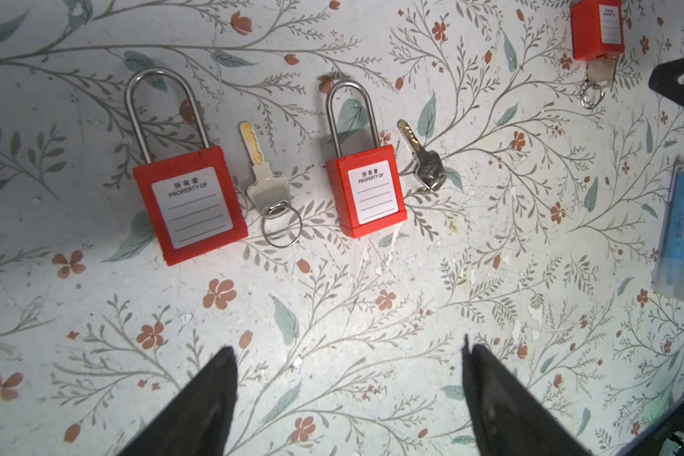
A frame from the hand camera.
Do I correct left or right to get aligned with the key at (430, 171)? Format: JSON
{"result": "right"}

Describe the move, relative to the hand, that would put the fingertips at the padlock at (187, 186). [m] Round it. Format: JSON Count right and up and forward as positive.
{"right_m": -0.08, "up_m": 0.03, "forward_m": 0.07}

